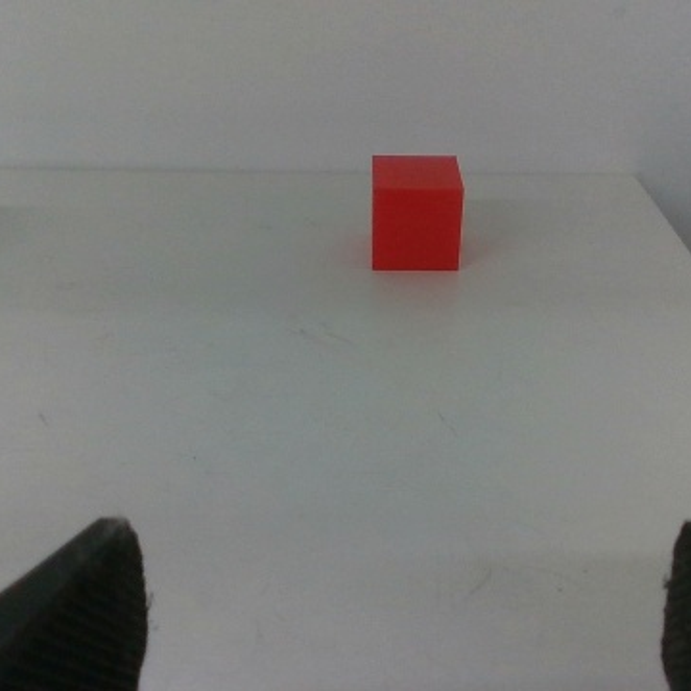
The width across the red cube works out to 4.9cm.
From the viewpoint of this photo, the red cube is 47.4cm away.
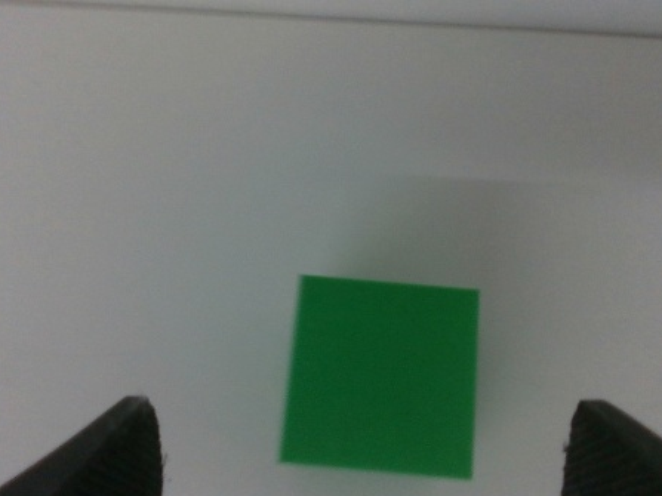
The width across the green cube works out to 5.0cm.
From the viewpoint of this photo, the green cube is 17.8cm away.
